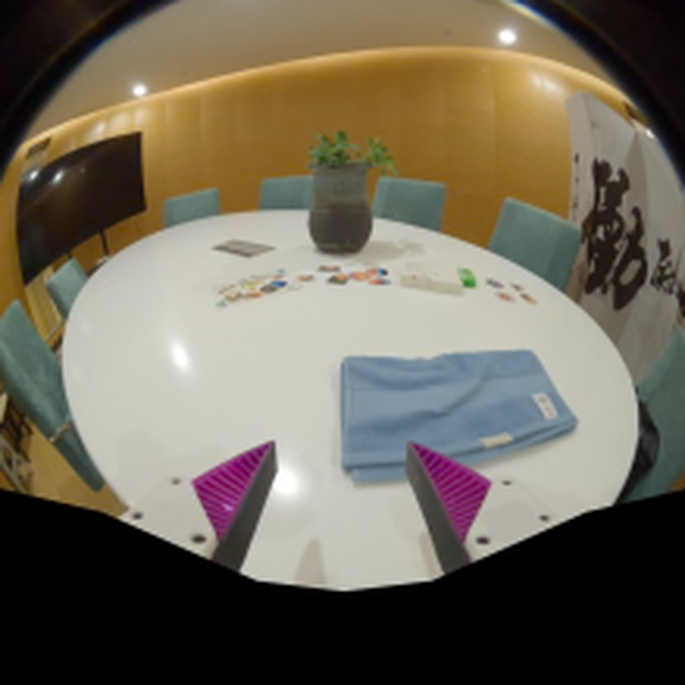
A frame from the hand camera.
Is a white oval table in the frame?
Yes
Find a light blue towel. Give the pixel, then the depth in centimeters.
(x=451, y=405), 31.1 cm
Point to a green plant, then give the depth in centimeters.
(x=336, y=151), 61.0 cm
